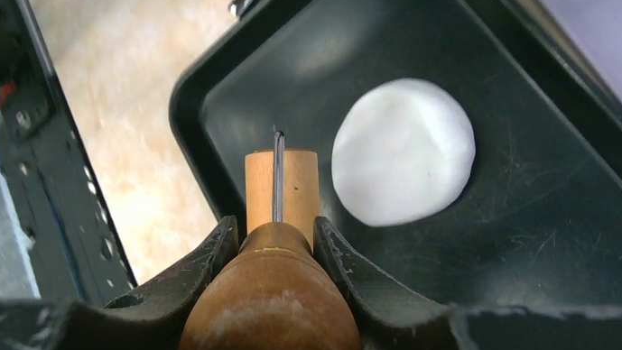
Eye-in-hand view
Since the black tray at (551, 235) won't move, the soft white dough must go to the right in the image to meet it.
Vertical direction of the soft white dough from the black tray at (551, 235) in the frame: up
